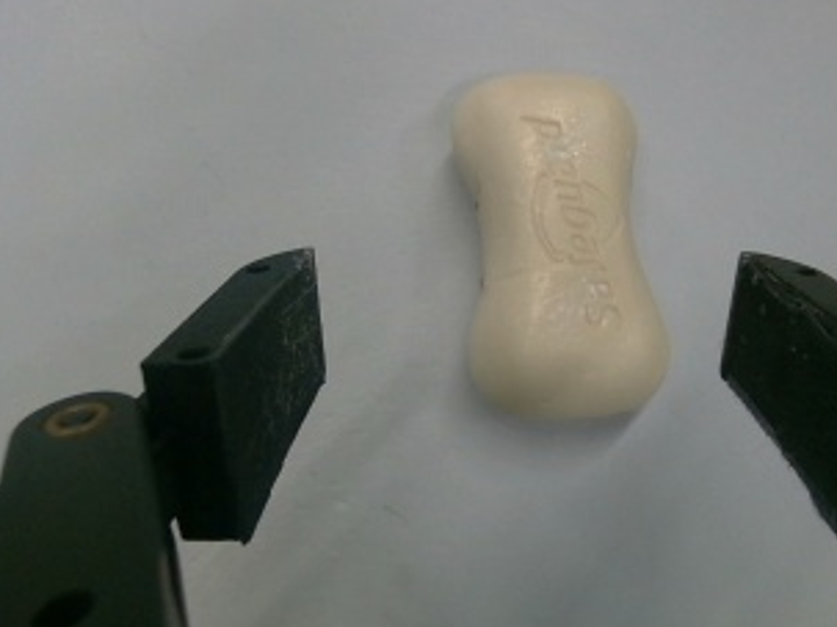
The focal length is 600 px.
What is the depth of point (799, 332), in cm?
8.8
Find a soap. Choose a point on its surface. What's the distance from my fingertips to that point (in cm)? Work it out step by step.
Where the fingertips would meet: pixel (512, 278), depth ≈ 10.8 cm
Soap: pixel (562, 249), depth ≈ 14.5 cm
Ahead = object depth - fingertip depth = 14.5 - 10.8 = 3.7 cm
Right of the fingertips ≈ 1.4 cm
Down from the fingertips ≈ -0.8 cm
Straight-line distance = √(ahead² + right² + down²) = √(3.7² + 1.4² + (-0.8)²) = 4.0 cm
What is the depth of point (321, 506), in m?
0.15
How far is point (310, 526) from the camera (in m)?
0.15
